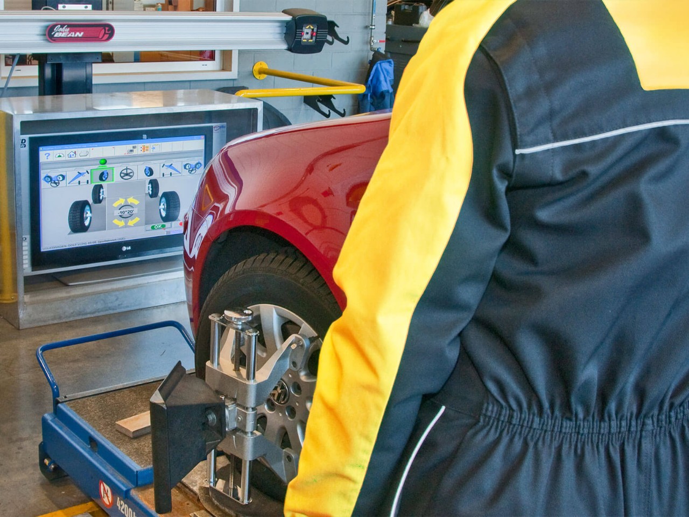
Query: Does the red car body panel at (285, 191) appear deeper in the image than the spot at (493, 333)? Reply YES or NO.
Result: YES.
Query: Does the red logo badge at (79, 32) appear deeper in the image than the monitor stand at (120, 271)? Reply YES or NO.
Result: NO.
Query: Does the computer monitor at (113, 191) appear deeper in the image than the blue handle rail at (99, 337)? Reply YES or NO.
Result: YES.
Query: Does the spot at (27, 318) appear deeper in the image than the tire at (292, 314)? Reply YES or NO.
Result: YES.
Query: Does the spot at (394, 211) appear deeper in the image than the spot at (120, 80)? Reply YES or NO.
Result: NO.
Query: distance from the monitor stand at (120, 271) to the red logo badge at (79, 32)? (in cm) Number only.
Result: 112
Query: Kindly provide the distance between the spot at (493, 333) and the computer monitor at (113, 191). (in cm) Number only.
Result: 267
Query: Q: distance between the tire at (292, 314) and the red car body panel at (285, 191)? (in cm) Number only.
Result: 30
